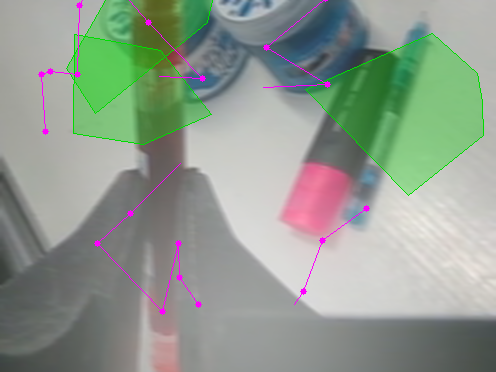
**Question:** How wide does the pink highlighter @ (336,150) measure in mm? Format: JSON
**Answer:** {"value_mm": 28}

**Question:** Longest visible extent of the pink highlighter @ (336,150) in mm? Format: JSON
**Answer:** {"value_mm": 106}

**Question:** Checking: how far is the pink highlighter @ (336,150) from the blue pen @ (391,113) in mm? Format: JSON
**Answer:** {"value_mm": 33}

